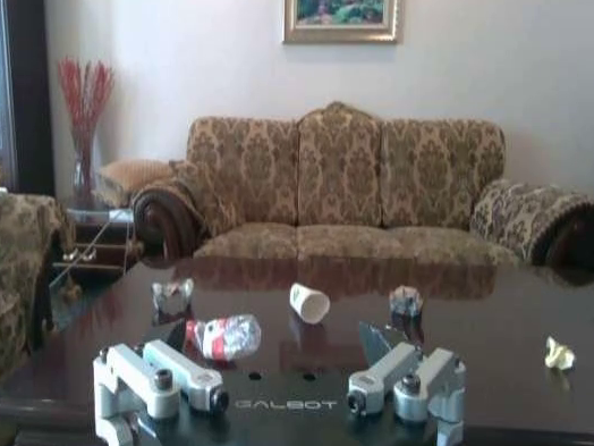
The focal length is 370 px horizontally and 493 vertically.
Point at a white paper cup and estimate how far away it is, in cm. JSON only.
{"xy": [310, 303], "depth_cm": 94.3}
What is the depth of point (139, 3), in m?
2.688
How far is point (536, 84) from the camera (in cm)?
250.4
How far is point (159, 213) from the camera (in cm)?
187.6
